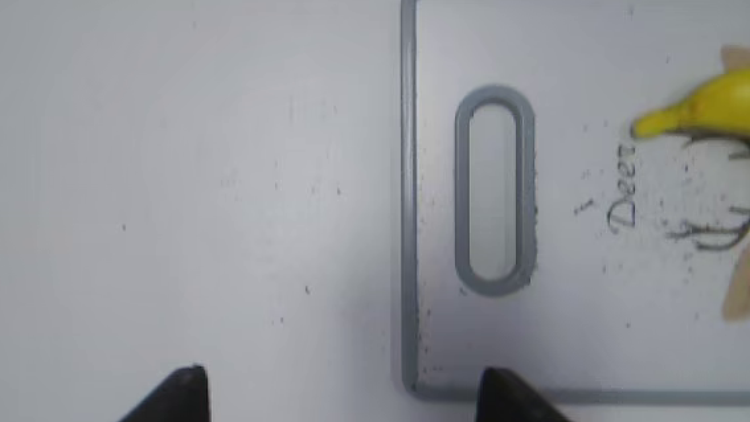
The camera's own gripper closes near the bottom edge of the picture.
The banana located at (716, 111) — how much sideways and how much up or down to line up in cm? 18 cm right; 2 cm up
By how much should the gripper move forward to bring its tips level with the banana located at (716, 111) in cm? About 21 cm
